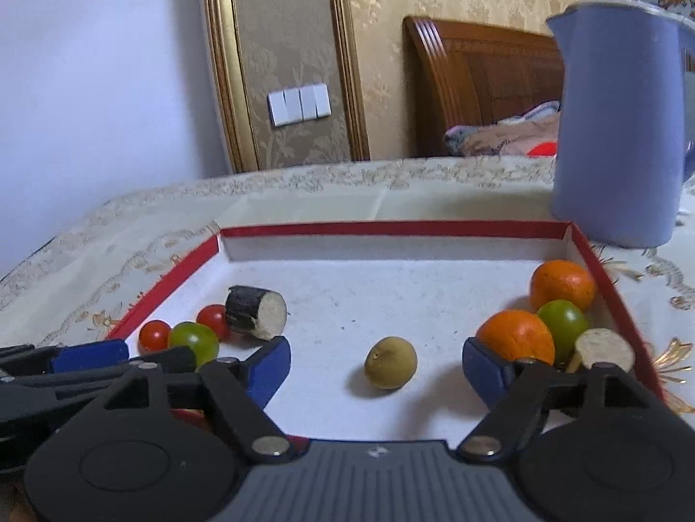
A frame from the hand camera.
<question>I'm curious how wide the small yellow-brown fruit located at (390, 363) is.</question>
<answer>2.9 cm</answer>
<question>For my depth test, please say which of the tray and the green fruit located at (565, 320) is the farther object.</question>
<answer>The tray</answer>
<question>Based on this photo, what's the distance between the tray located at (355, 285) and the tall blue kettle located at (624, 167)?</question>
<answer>26.3 cm</answer>
